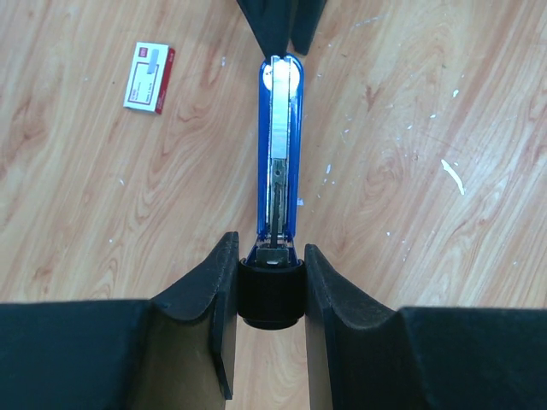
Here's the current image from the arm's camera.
Query: Which one is more distant from the lens: the surface at column 407, row 237 or the surface at column 29, row 187?
Result: The surface at column 29, row 187.
Query: What's the distance from my viewpoint to the surface at column 223, row 155 (mm)?
Result: Around 332 mm.
Query: What's the range from the camera to the surface at column 113, row 15 (mm)?
Result: Around 363 mm.
Query: whether the surface at column 325, row 26 is farther from the viewer than the surface at column 527, row 301
Result: Yes.
